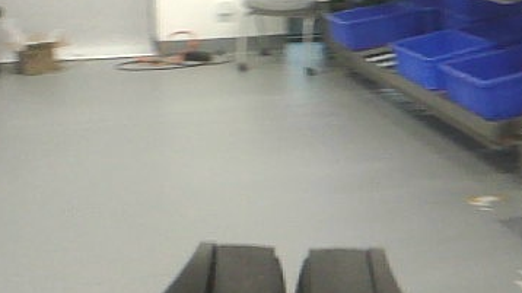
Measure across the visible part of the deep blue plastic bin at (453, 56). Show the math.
Physical span ≈ 40.3 cm
Opposite edges: (397, 71), (492, 47)
Span in pixels = sqrt((492 - 397)^2 + (71 - 47)^2) = 98 px
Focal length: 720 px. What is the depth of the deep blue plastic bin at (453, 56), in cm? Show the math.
Distance = focal length * physical span / span in pixels = 720 * 40.3 / 98 = 296.1 cm
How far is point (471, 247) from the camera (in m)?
2.103
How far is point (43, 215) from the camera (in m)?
2.315
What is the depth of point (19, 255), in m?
2.077
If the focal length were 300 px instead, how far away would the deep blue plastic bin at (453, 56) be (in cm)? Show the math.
Distance = focal length * physical span / span in pixels = 300 * 40.3 / 98 = 123.4 cm
